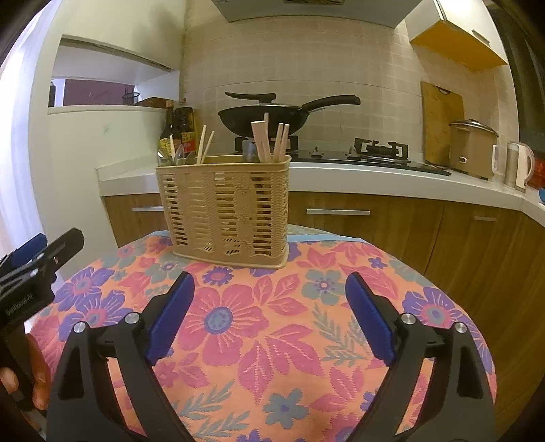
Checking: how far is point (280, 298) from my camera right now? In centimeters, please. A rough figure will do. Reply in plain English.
Roughly 23 cm.
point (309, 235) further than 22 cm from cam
Yes.
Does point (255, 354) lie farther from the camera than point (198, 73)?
No.
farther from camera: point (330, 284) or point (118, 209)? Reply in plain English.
Point (118, 209) is further away.
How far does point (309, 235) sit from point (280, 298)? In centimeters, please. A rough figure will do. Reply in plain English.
Around 16 cm.
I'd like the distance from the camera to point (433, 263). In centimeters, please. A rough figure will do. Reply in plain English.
It's roughly 47 cm from the lens.
